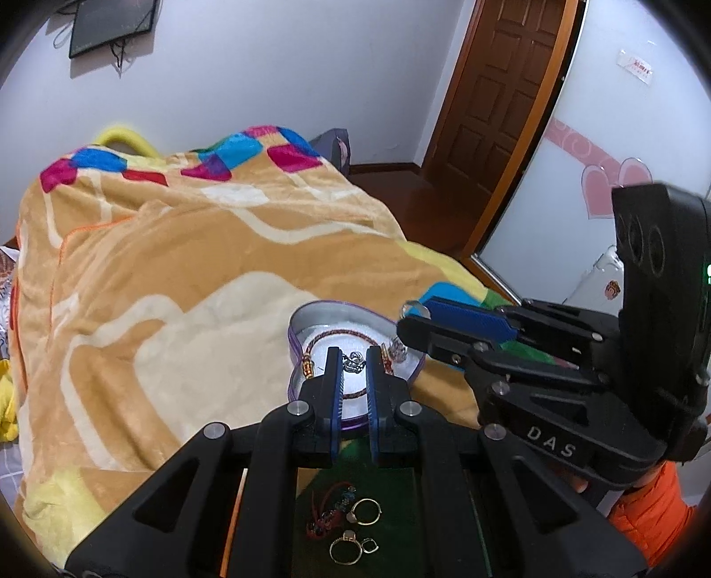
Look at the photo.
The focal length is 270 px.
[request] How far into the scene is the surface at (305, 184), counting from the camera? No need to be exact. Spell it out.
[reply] twenty-two inches
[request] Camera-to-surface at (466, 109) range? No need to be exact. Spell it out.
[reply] sixty inches
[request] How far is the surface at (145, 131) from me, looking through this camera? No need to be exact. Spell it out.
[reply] thirty-two inches
